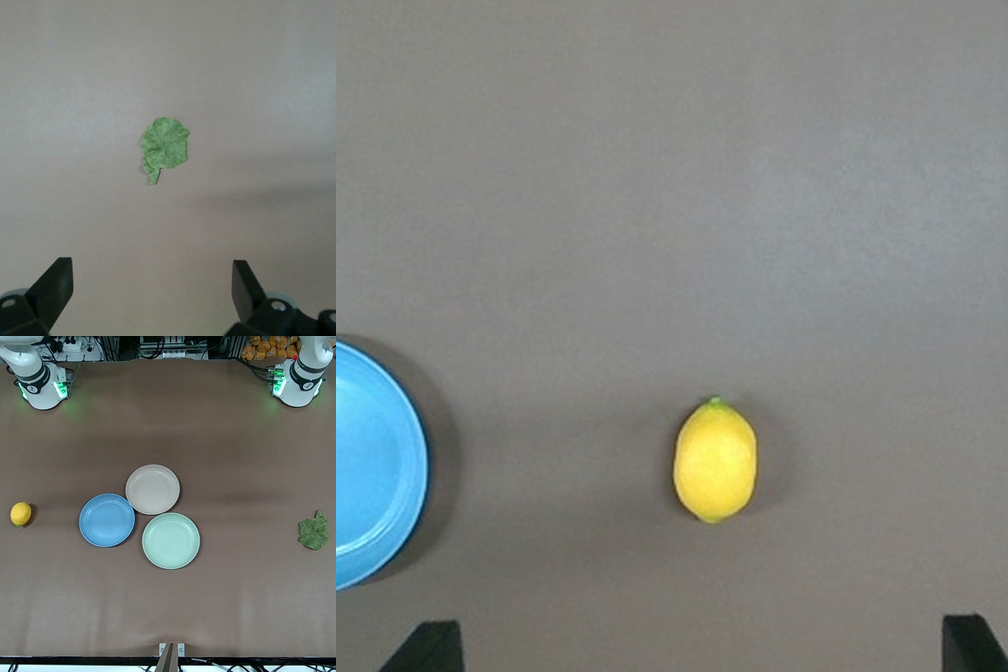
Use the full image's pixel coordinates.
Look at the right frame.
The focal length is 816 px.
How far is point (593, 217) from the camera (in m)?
0.623
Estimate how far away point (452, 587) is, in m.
0.636
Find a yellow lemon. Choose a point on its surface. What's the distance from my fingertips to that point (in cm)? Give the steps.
Where the fingertips would meet: at (705, 629), depth ≈ 16.4 cm
Yellow lemon: at (714, 458), depth ≈ 57.4 cm
Forward = object depth - fingertip depth = 57.4 - 16.4 = 41.0 cm
Right of the fingertips ≈ -2.0 cm
Down from the fingertips ≈ 2.9 cm
Distance = √(forward² + right² + down²) = √(41.0² + (-2.0)² + 2.9²) = 41.2 cm
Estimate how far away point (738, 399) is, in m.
0.632
